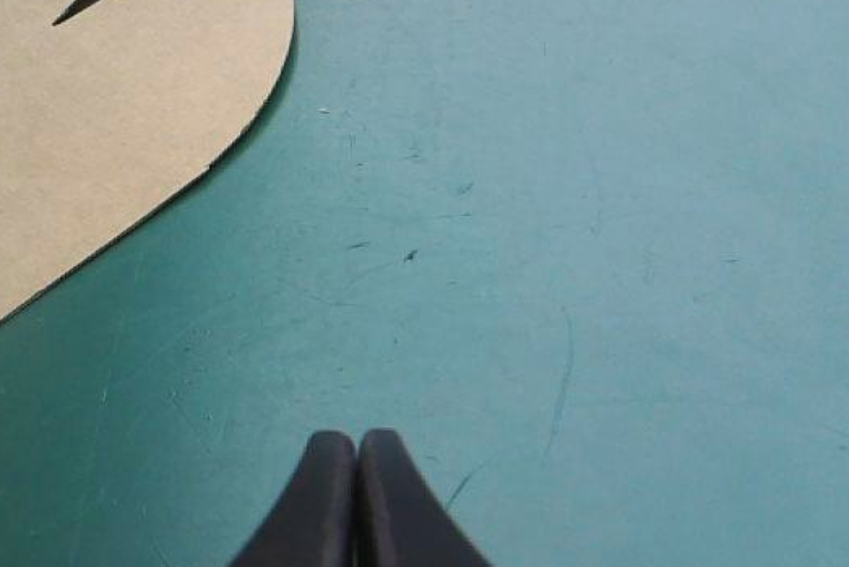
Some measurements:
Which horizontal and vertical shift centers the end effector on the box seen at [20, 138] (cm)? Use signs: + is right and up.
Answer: [-12.1, 1.5]
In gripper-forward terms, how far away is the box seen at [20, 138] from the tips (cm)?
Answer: 19.5
